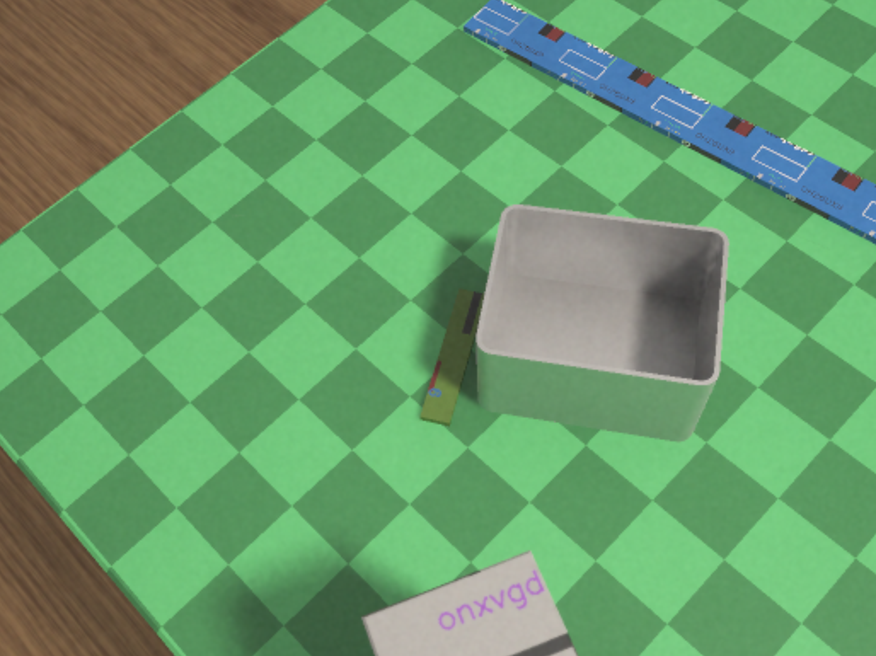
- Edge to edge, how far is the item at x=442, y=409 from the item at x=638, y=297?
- 5 mm
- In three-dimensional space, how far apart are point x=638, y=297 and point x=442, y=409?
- 103 mm
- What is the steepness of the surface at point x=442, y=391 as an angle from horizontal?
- 0 degrees
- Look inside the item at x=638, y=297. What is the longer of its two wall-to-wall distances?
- 87 mm
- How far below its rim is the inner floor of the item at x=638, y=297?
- 51 mm
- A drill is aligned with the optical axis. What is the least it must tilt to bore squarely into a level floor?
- 30 degrees
